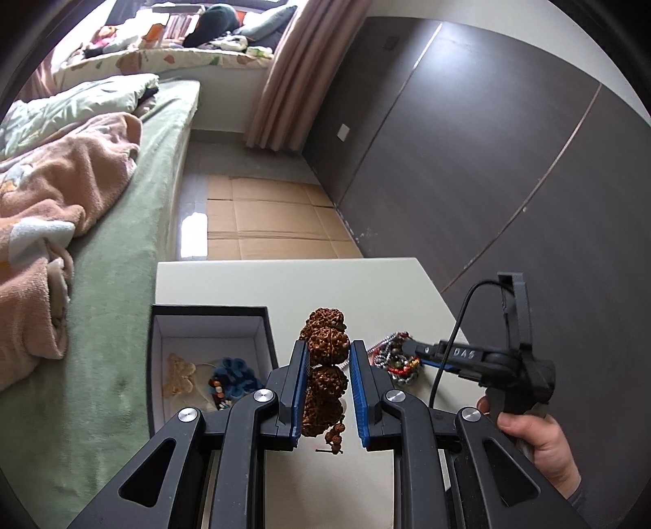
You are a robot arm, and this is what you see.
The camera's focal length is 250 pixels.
### Depth-wise, point (376, 199) or point (243, 357): which comes first?
Point (243, 357).

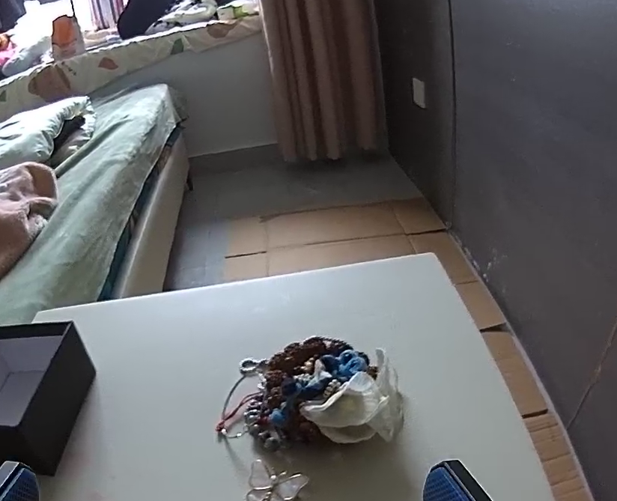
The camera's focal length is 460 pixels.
### Depth-wise, point (361, 367) or point (377, 115): which comes first?
Point (361, 367).

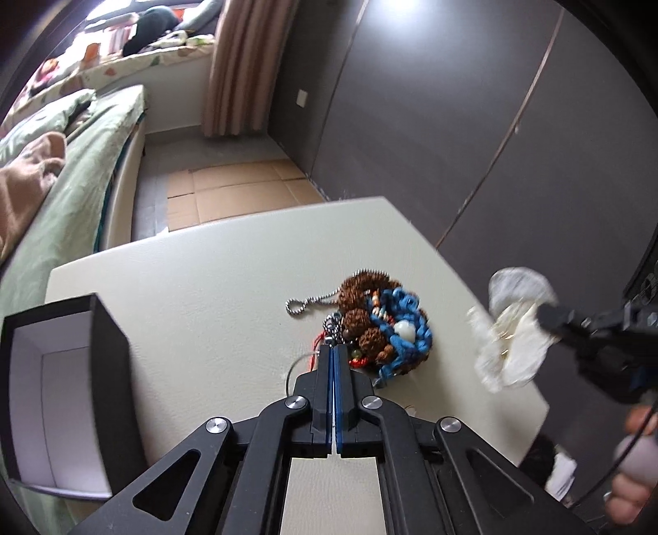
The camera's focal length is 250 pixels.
### Depth-wise, point (227, 165) or point (219, 408): which comes first?
Point (219, 408).

